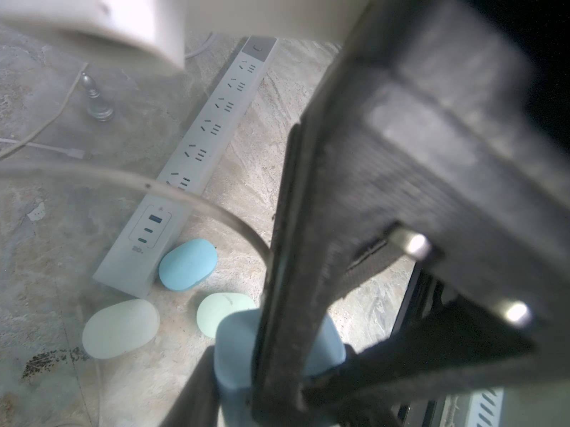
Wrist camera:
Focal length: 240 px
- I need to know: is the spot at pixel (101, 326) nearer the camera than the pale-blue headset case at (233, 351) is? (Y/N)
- N
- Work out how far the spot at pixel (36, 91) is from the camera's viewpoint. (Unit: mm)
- Looks like 291 millimeters.
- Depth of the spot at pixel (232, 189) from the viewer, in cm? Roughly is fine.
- 31 centimeters.
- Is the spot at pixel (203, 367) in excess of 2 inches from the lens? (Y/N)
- Y
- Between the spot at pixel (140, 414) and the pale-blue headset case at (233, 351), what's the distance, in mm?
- About 219 millimeters.
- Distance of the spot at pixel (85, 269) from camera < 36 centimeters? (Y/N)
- Y
